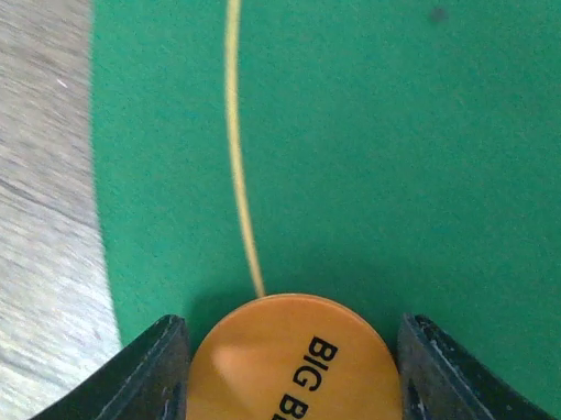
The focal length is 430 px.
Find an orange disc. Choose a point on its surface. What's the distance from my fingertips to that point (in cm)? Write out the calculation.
Where the fingertips would meet: at (295, 343), depth ~ 9.5 cm
Orange disc: at (294, 375), depth ~ 9.1 cm
Forward = object depth - fingertip depth = 9.1 - 9.5 = -0.4 cm
Right of the fingertips ~ 0.0 cm
Down from the fingertips ~ 0.5 cm
Total distance = sqrt(forward**2 + right**2 + down**2) = sqrt((-0.4)**2 + 0.0**2 + 0.5**2) = 0.6 cm
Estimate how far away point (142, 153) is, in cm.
10.3
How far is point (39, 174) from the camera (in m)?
0.107
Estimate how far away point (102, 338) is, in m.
0.104
